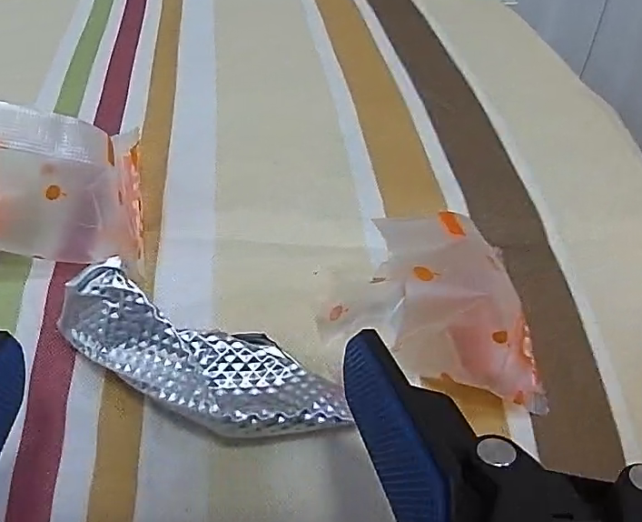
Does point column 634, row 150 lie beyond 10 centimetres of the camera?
yes

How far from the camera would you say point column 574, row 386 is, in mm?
159 millimetres

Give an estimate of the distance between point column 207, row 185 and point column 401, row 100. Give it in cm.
9.9 centimetres

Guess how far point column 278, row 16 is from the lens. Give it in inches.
11.0 inches

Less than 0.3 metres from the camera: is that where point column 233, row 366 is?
yes

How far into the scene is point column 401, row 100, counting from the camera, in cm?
24.0 centimetres

